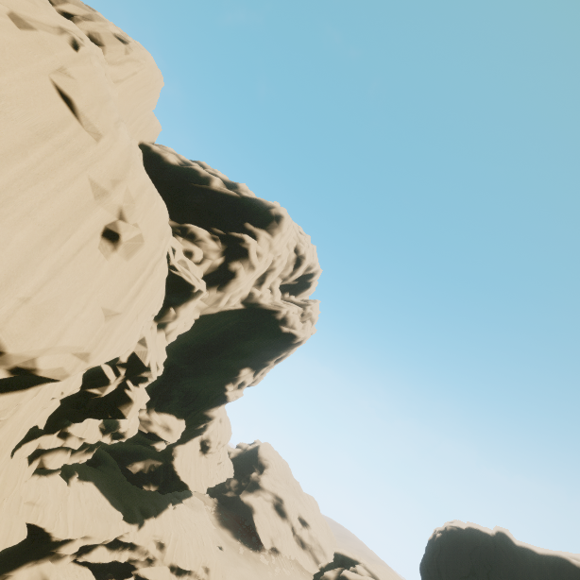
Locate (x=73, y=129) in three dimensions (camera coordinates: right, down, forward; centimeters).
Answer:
(-685, -505, 944)

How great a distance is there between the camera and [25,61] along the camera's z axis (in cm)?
826

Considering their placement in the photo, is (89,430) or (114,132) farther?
(89,430)

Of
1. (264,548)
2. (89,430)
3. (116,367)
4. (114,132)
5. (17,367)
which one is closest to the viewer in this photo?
(17,367)

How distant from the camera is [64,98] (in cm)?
939

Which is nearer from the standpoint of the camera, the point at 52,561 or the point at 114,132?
the point at 114,132

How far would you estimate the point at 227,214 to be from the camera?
28869 millimetres

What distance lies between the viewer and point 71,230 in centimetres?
966

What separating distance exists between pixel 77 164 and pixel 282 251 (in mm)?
25984

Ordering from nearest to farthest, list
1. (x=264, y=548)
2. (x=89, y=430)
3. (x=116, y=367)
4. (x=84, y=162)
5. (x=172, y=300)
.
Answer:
(x=84, y=162)
(x=116, y=367)
(x=172, y=300)
(x=89, y=430)
(x=264, y=548)

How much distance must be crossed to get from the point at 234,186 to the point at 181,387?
2538 centimetres

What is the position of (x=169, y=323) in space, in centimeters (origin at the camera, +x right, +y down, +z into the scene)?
(-901, 250, 2244)

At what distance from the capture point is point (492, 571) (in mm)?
40745

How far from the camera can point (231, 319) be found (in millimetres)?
34254

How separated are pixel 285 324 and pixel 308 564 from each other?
80.2 meters

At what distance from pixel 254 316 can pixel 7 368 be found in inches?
1068

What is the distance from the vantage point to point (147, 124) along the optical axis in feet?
90.1

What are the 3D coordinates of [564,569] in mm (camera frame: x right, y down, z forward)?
(31444, 32036, 35120)

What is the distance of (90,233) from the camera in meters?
10.3

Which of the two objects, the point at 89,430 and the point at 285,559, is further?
the point at 285,559

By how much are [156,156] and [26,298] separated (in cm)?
2425

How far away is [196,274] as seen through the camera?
21022 millimetres

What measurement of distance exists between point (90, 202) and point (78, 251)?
174 centimetres
